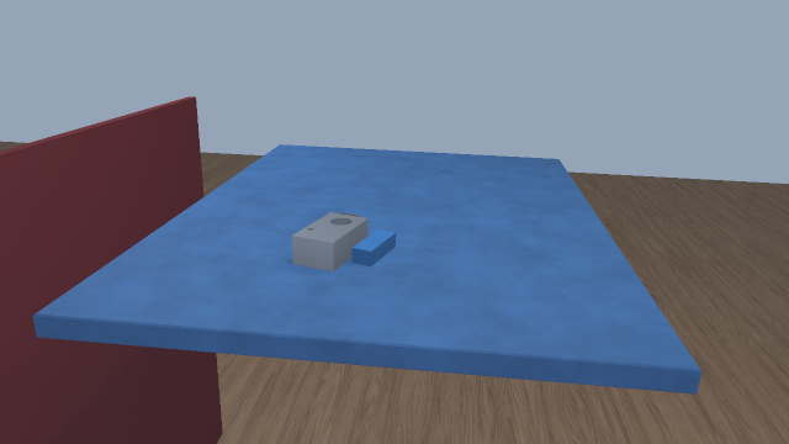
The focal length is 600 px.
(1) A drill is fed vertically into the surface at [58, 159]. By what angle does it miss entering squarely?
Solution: 90°
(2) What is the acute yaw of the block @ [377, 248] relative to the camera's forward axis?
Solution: 23°
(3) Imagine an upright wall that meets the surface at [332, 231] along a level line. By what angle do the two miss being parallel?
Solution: 87°
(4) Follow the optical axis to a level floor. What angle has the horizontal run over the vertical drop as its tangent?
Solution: 71°
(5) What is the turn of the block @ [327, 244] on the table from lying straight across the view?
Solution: 68°
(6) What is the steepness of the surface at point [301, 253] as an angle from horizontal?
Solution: 90°
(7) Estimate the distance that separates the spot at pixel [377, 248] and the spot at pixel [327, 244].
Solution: 78 mm
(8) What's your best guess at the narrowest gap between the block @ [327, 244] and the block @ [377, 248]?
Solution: 8 mm
